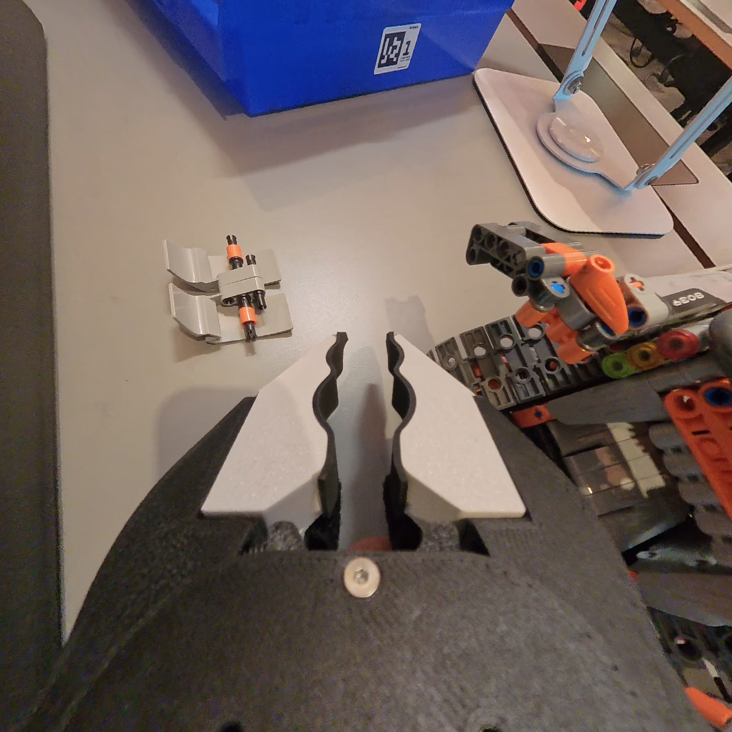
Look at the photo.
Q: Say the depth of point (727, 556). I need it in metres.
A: About 0.082 metres from the camera.
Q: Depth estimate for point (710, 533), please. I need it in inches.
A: Close to 3.3 inches.
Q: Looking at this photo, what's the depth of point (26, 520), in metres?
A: It's about 0.109 metres away.
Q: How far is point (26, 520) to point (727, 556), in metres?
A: ~0.219 metres
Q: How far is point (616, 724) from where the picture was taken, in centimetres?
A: Approximately 3.7 centimetres.
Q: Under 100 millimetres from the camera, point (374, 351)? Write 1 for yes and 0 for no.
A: 0
